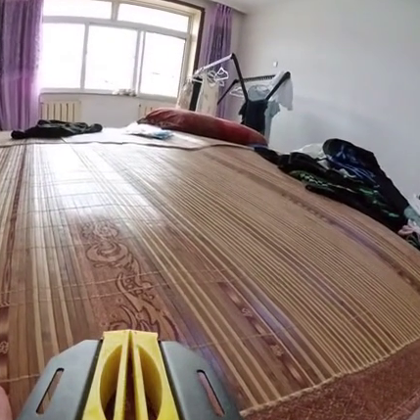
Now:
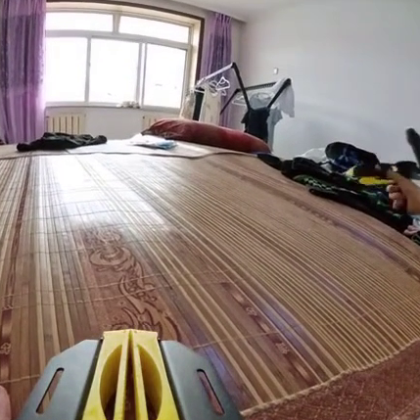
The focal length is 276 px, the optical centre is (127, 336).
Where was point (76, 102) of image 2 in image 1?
[72, 89]
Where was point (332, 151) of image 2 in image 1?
[329, 147]
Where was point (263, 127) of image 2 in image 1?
[261, 119]
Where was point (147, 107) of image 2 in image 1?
[143, 95]
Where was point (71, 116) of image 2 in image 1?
[67, 102]
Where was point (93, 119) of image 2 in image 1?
[88, 107]
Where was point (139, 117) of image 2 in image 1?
[135, 106]
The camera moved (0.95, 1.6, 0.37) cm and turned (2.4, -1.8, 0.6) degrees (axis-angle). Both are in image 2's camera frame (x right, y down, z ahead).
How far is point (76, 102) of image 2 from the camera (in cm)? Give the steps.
Match in image 1: (72, 89)
Lens distortion: too large to triangulate
Depth by eye: about 509.0 cm
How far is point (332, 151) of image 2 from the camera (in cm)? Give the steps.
Match in image 1: (329, 147)
Lens distortion: too large to triangulate
Depth by eye: about 128.6 cm
